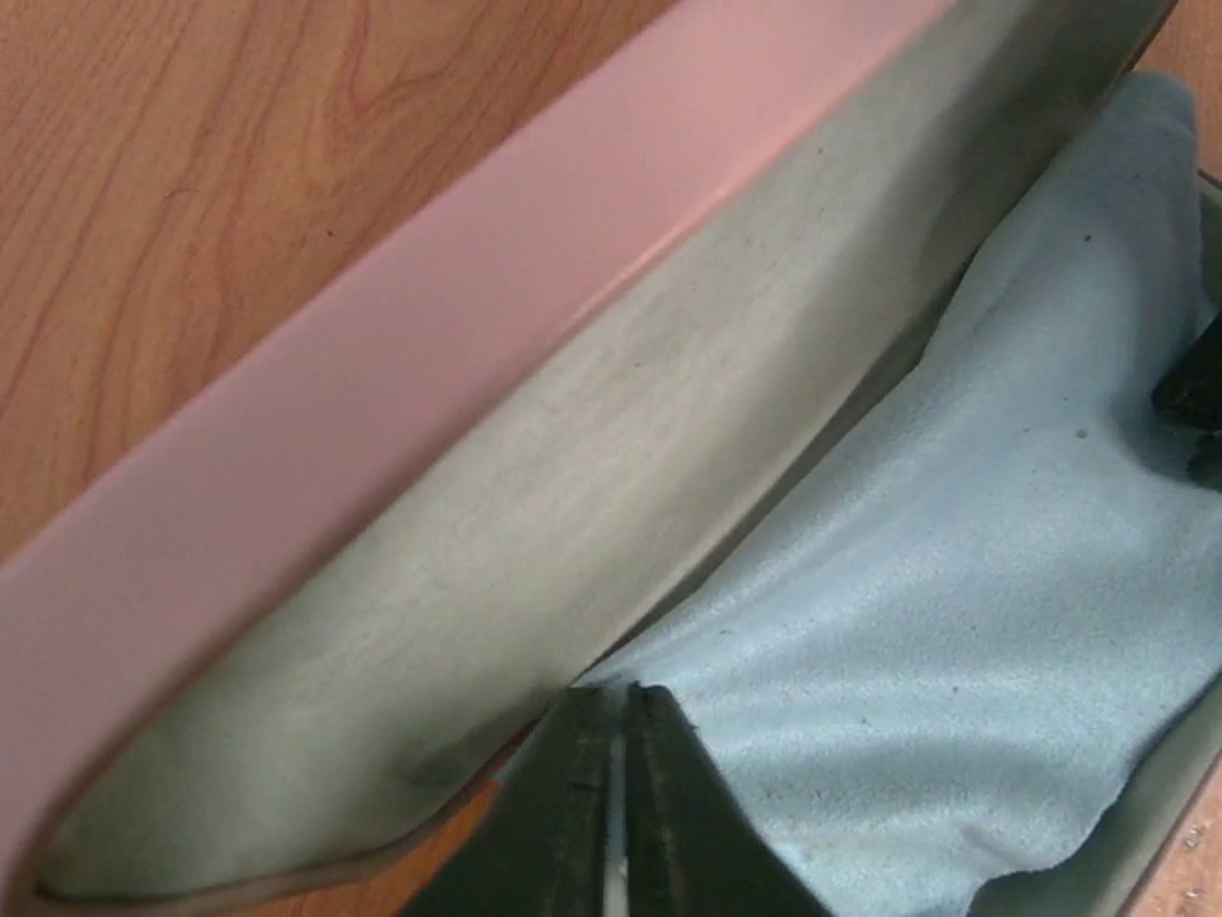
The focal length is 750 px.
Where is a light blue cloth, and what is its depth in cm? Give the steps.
Location: (927, 673)
Endpoints: (890, 394), (1209, 682)
Apparent size = √((1209 - 890)² + (682 - 394)²) = 430 px
Actual size ≈ 6.1 cm
Depth = focal length · actual size / apparent size = 750 · 6.1 / 430 = 10.6 cm
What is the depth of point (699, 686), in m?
0.104
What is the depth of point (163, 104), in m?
0.146
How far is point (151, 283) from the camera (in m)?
0.133
